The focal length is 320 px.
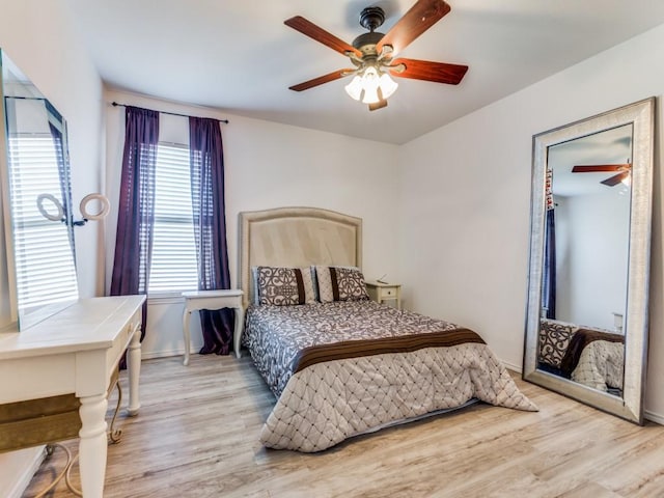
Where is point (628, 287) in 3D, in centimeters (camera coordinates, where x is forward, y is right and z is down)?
(226, 210, 28)

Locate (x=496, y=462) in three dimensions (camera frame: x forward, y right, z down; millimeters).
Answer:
(1766, 909, 1179)

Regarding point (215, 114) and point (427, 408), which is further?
point (215, 114)

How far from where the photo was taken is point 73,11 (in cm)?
210

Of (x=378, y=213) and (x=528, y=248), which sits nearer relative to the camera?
(x=528, y=248)

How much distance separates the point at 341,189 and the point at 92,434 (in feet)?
12.2

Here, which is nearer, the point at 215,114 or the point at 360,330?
the point at 360,330

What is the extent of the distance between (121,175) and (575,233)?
13.7ft

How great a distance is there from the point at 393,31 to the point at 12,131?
1834 millimetres

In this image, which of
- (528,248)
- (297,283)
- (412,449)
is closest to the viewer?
(412,449)

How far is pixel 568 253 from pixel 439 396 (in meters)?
1.64

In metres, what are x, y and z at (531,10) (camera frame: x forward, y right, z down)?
(2.03, 1.27, -1.51)

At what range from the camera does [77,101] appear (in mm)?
2299

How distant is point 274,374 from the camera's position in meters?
2.31

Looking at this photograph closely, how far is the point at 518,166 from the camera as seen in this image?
3.09 metres

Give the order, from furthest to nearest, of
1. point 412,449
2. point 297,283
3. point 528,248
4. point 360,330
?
point 297,283, point 528,248, point 360,330, point 412,449

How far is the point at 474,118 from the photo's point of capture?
354 centimetres

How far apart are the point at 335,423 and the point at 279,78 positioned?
282cm

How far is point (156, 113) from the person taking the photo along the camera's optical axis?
3357 mm

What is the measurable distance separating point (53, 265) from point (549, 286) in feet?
11.5

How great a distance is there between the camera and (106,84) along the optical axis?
309 cm

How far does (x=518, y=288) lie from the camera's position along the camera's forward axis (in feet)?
10.1

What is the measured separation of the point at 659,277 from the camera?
2191 millimetres
